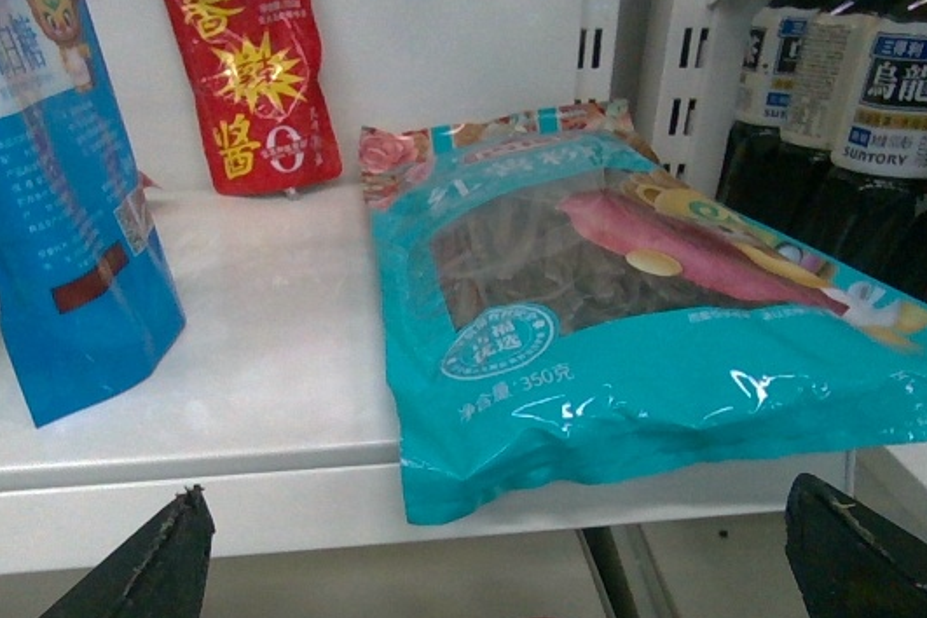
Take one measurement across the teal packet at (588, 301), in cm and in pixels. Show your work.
Real span ~ 20.1 cm
Edge pixels: (384, 328), (850, 268)
Apparent span = sqrt((850 - 384)**2 + (328 - 268)**2) = 470 px
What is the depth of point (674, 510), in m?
0.244
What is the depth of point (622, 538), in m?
0.618
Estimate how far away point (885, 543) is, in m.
0.081
